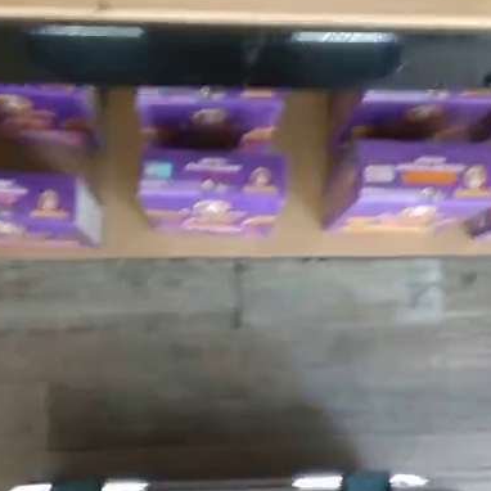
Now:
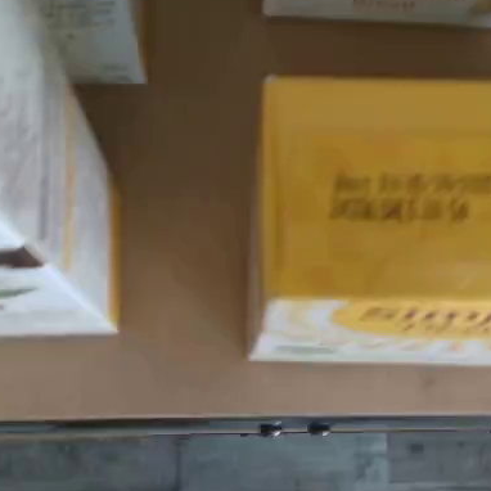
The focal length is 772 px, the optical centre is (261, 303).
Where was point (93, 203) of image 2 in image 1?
out of view
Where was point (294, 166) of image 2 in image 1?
out of view
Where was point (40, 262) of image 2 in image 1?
out of view
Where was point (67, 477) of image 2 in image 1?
[131, 301]
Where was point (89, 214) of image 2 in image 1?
out of view
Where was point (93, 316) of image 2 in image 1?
out of view
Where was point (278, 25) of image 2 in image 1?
out of view
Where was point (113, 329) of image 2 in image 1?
out of view
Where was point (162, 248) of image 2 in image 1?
out of view
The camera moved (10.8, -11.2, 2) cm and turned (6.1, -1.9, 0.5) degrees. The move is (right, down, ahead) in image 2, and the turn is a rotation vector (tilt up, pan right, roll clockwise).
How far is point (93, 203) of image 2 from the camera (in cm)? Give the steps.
In image 1: out of view, so can't triangulate
Depth by eye ≈ 22.2 cm
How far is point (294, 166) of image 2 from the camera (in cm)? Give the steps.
In image 1: out of view, so can't triangulate
Depth by eye ≈ 14.7 cm
